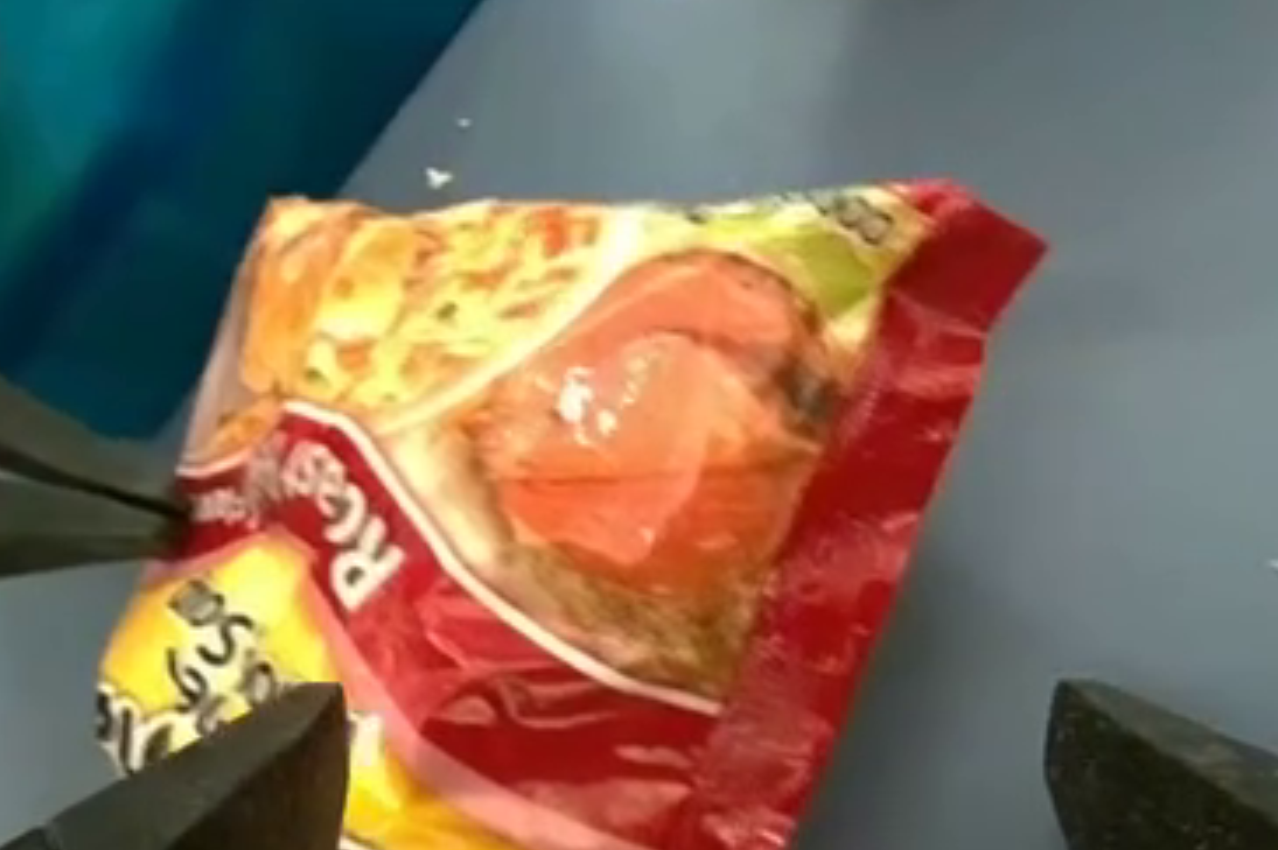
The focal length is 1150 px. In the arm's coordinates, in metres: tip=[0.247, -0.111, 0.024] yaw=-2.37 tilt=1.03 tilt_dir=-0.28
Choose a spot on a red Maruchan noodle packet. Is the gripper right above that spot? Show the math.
Red Maruchan noodle packet: pixel (572, 435)
Going straight down, the gripper lands at: (783, 769)
Gap right in the picture ≈ -0.010 m
Gap up in the picture ≈ 0.033 m
Picture right, in the arm's axes = (cos(yaw), sin(yaw)) = (cos(-2.37), sin(-2.37)) = (-0.717, -0.697)
Picture up, in the arm's axes = (-sin(yaw), cos(yaw)) = (0.697, -0.717)
Move = gap right × picture right + gap up × picture up = -0.010 × (-0.717, -0.697) + 0.033 × (0.697, -0.717) = (0.030, -0.017) m
Goal = tip + move = (0.247, -0.111) + (0.030, -0.017) = (0.277, -0.128) m
Distance to move = √(0.030² + (-0.017)²) = 0.034 m
Lined up (within 0.02 m)? 0.034 ≥ 0.02, so no
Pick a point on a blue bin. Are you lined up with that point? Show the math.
Blue bin: pixel (215, 50)
Going straight down, the gripper lands at: (783, 769)
Gap right in the picture ≈ -0.094 m
Gap up in the picture ≈ 0.149 m
Picture right, in the arm's axes = (cos(yaw), sin(yaw)) = (cos(-2.37), sin(-2.37)) = (-0.717, -0.697)
Picture up, in the arm's axes = (-sin(yaw), cos(yaw)) = (0.697, -0.717)
Move = gap right × picture right + gap up × picture up = -0.094 × (-0.717, -0.697) + 0.149 × (0.697, -0.717) = (0.171, -0.041) m
Goal = tip + move = (0.247, -0.111) + (0.171, -0.041) = (0.418, -0.152) m
Distance to move = √(0.171² + (-0.041)²) = 0.176 m
Lined up (within 0.02 m)? 0.176 ≥ 0.02, so no
